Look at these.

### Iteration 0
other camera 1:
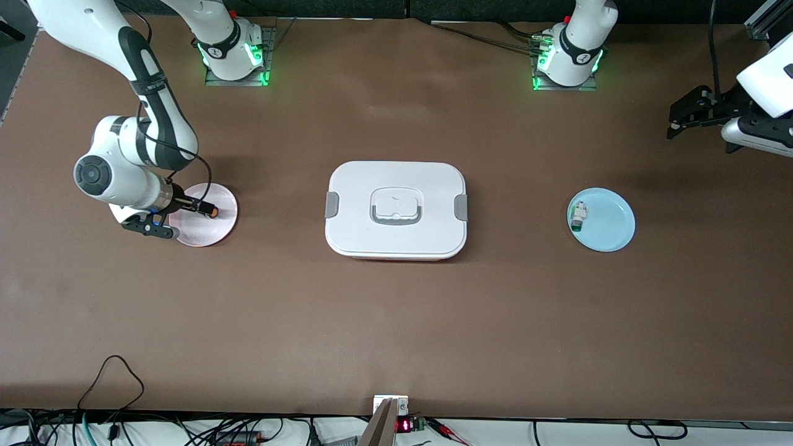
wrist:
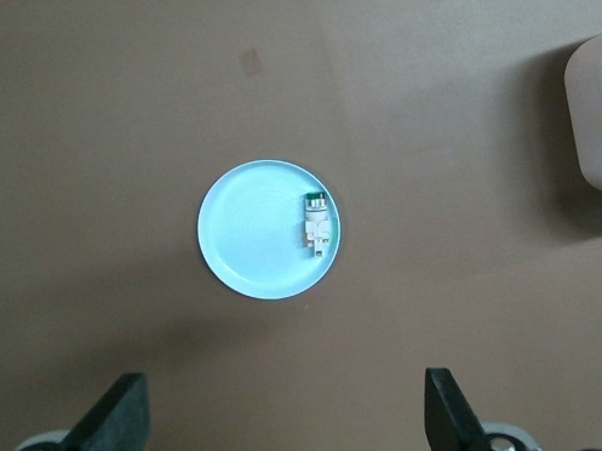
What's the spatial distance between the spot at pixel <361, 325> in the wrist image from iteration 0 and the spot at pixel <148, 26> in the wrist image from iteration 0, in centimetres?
approx. 47.9 cm

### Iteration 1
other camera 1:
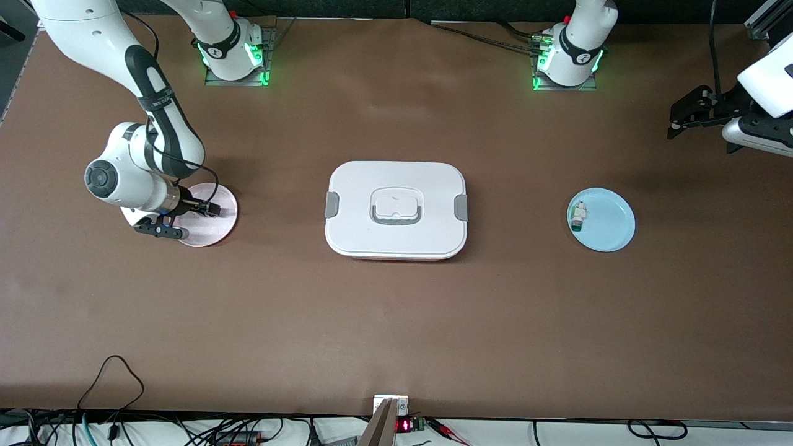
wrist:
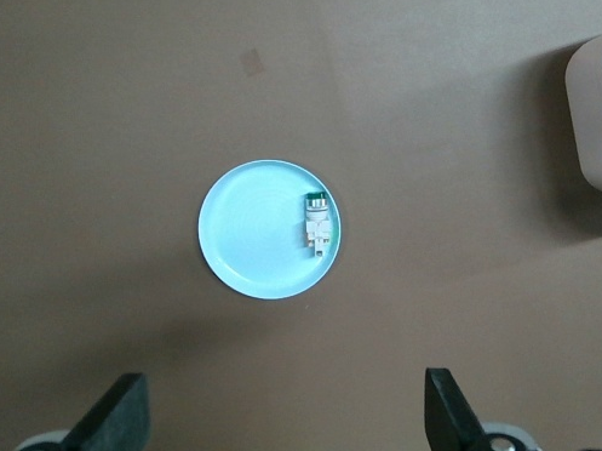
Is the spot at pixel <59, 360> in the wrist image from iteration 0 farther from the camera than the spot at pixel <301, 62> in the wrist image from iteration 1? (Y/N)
Y
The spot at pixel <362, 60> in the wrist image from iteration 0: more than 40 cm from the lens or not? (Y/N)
Y
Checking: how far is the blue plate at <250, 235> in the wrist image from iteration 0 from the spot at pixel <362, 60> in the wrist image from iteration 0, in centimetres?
approx. 27.0 cm
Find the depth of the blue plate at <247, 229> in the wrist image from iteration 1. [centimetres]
approx. 62.7 cm
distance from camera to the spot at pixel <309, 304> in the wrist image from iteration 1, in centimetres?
approx. 64.7 cm
